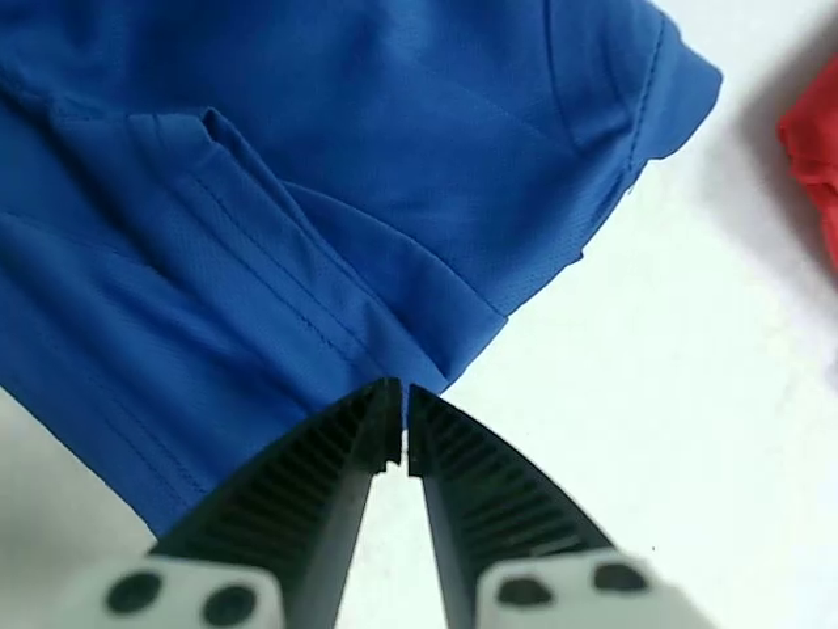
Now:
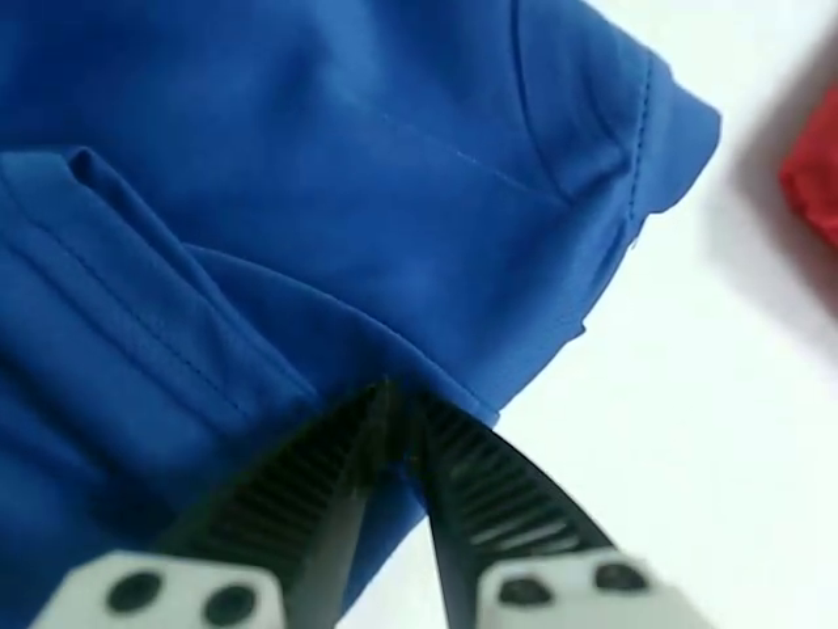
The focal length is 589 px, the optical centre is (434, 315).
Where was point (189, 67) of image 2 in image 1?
[274, 26]
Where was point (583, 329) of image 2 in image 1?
[581, 256]
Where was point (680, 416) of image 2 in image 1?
[656, 328]
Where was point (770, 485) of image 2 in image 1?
[724, 386]
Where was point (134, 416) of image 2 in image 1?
[240, 304]
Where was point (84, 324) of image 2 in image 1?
[204, 236]
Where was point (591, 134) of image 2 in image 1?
[606, 92]
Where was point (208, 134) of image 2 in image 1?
[290, 85]
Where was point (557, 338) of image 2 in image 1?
[559, 263]
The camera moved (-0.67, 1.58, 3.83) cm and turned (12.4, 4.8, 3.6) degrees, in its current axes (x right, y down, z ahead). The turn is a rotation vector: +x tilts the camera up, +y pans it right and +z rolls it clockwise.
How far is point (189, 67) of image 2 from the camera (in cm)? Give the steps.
Match in image 1: (274, 26)
Lens distortion: small
With the camera's turn undone = (274, 26) rotated by (-12.4, -4.8, -3.6) degrees = (221, 177)
Shift in y = 177 − 67 = 110 px
Pixels from centre = 177 − 315 = -138 px
Depth = (focal length × move down − pixels from centre × move ahead) / shift = (589 × 1.58 − (-138) × 3.83) / 110 = (930.62 − (-528.54)) / 110 = 1459.16 / 110 = 13.3 cm
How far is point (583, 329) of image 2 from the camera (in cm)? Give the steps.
Match in image 1: (581, 256)
Lens distortion: small
With the camera's turn undone = (581, 256) rotated by (-12.4, -4.8, -3.6) degrees = (530, 376)
Shift in x = 530 − 583 = -53 px
Pixels from centre = 530 − 434 = 96 px
Depth = (focal length × move right − pixels from centre × move ahead) / shift = (589 × (-0.67) − 96 × 3.83) / (-53) = (-394.63 − 367.68) / (-53) = -762.31 / (-53) = 14.4 cm
